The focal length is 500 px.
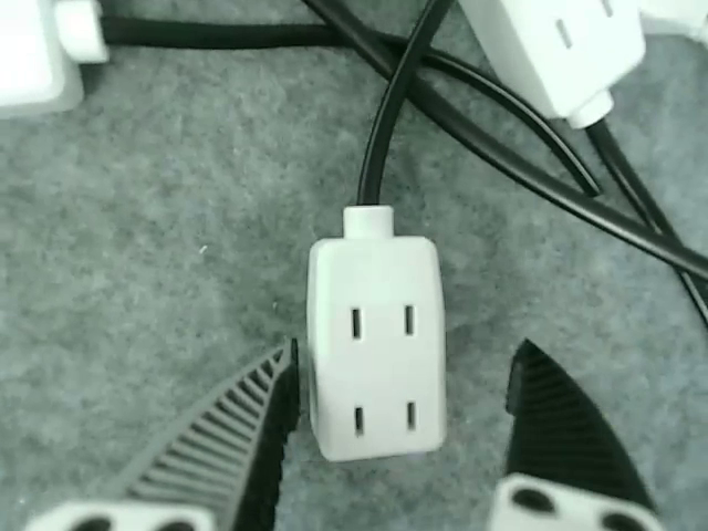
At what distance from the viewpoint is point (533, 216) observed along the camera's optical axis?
0.453 feet

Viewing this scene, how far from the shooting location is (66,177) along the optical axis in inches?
4.41

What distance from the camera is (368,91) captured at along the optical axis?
12.5cm

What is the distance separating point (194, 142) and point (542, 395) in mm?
95

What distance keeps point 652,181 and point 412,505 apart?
11.4 cm

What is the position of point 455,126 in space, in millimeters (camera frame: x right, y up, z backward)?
(25, 33, -119)

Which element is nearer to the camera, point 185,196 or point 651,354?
point 185,196

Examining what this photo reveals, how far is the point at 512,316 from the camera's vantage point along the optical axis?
13.9cm

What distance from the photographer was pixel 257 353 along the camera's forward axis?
0.409ft

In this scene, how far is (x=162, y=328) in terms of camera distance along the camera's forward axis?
11.9 centimetres

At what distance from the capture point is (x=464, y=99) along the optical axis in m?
0.13

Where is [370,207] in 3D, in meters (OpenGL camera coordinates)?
(0.004, 0.014, -0.116)

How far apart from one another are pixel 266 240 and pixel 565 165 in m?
0.08

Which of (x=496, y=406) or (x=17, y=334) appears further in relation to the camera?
(x=496, y=406)

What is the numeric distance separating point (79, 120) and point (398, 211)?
0.08 metres

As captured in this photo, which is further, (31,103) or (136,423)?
(136,423)

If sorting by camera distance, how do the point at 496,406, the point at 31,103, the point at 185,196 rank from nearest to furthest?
the point at 31,103 → the point at 185,196 → the point at 496,406

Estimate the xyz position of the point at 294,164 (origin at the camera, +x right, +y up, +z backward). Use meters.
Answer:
(-0.014, 0.025, -0.123)

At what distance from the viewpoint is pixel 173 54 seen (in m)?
0.12

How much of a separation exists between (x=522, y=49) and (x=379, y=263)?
0.06m

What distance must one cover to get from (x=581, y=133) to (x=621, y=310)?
53 mm

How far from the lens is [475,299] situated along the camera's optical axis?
136mm

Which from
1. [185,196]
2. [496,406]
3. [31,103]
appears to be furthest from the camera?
[496,406]
